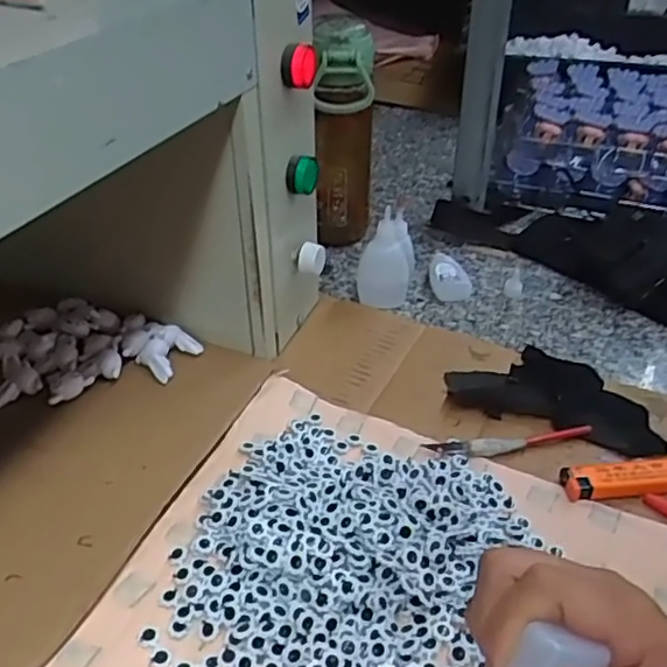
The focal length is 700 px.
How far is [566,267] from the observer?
657 mm

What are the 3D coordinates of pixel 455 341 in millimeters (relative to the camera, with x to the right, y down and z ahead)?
(101, 6, 582)

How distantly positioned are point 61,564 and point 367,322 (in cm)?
31.1

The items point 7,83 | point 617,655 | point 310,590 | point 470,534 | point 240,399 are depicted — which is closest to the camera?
point 617,655

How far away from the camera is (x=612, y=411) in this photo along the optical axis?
1.647 ft

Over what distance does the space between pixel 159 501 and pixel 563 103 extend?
0.584m

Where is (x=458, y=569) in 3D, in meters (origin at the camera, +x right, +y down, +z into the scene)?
(0.071, 0.134, 0.398)

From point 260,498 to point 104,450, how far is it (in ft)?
0.380

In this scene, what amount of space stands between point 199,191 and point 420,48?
2.320 feet

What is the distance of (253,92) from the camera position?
0.429 meters

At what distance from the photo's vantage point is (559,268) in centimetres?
66.5

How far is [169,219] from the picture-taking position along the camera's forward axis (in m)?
0.562

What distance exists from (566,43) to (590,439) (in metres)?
0.719

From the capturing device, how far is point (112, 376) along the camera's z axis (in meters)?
0.516

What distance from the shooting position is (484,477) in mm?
458

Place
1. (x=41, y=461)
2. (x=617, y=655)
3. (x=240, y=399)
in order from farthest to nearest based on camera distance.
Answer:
(x=240, y=399) > (x=41, y=461) > (x=617, y=655)

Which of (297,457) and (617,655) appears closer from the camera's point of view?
(617,655)

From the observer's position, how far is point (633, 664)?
23.0 cm

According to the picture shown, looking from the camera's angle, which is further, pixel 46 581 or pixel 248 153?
pixel 248 153

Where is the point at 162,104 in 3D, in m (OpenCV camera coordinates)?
(-0.086, -0.115, 0.354)

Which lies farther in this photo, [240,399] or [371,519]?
[240,399]

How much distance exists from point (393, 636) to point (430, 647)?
21mm

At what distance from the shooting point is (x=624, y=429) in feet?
1.617
